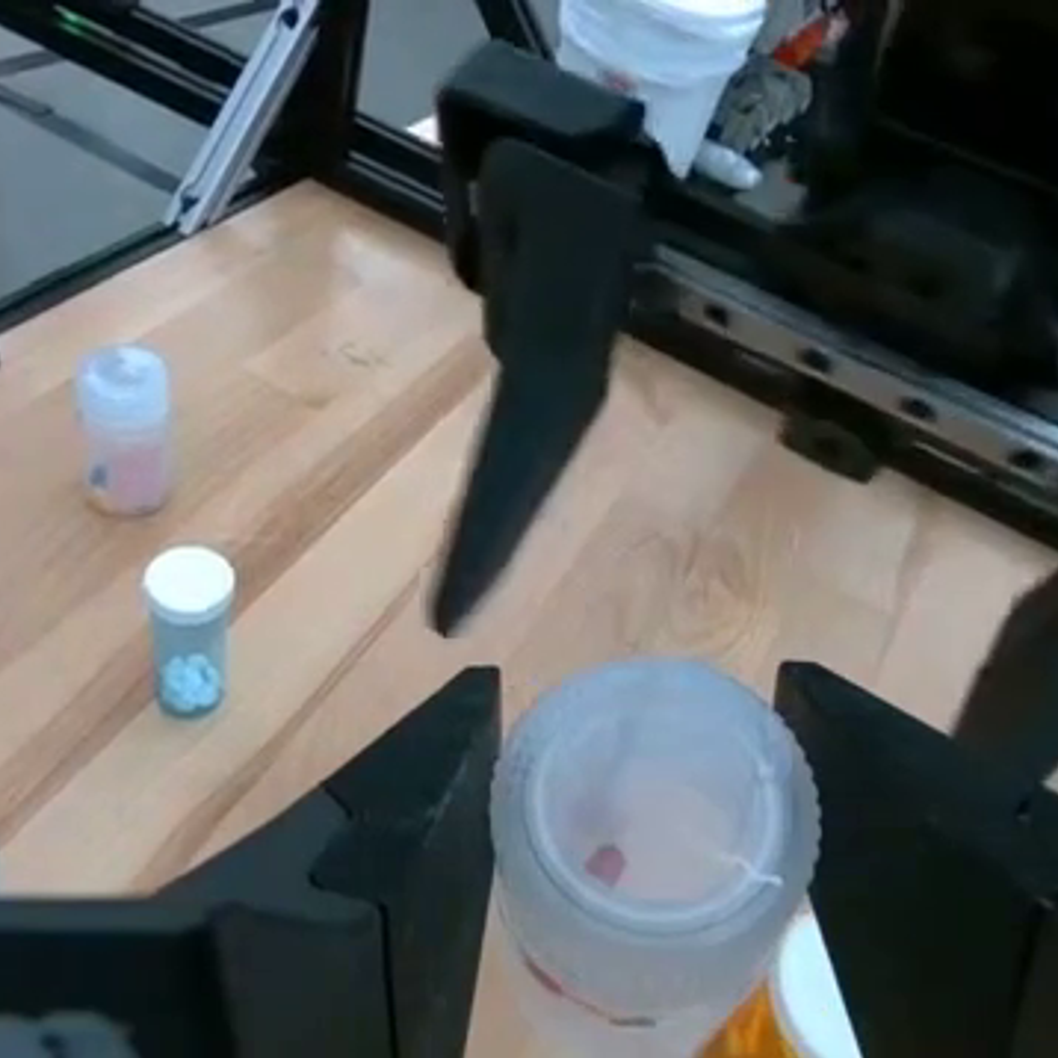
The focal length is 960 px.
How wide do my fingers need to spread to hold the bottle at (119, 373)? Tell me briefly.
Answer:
Close to 2.9 cm.
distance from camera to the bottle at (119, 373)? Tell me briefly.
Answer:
Roughly 34.8 cm from the viewpoint.
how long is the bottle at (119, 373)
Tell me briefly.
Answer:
6.6 cm end to end.
